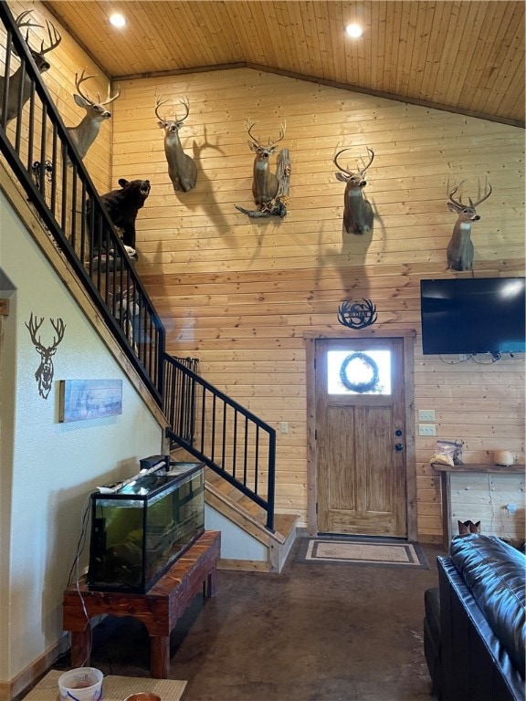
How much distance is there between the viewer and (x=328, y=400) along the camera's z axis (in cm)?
497

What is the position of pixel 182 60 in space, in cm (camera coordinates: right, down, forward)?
(-91, -328, 532)

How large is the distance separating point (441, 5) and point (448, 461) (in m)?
3.88

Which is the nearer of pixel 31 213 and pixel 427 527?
pixel 31 213

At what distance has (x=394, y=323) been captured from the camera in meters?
4.88

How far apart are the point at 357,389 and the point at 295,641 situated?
8.59ft

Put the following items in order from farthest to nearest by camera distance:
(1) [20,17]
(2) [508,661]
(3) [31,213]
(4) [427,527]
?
(4) [427,527] > (1) [20,17] > (3) [31,213] > (2) [508,661]

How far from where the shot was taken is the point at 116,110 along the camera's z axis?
5.61 meters

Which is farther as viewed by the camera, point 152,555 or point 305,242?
point 305,242

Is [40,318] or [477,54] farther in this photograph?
[477,54]

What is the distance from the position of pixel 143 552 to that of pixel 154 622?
35 cm

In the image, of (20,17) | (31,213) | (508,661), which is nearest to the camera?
(508,661)

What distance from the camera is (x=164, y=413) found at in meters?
4.28

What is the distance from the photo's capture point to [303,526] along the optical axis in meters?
4.88

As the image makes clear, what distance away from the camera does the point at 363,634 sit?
2934 mm

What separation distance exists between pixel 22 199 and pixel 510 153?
4.64 m

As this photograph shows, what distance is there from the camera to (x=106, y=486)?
108 inches

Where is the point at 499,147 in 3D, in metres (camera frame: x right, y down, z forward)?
(2.43, -2.09, 4.83)

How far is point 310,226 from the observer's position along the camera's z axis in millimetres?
5102

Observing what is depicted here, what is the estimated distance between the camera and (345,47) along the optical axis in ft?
14.9

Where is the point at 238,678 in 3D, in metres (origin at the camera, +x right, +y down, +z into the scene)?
(-0.13, 1.73, 2.47)

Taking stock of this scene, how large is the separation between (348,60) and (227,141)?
1.50 metres

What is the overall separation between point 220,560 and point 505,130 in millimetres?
5025
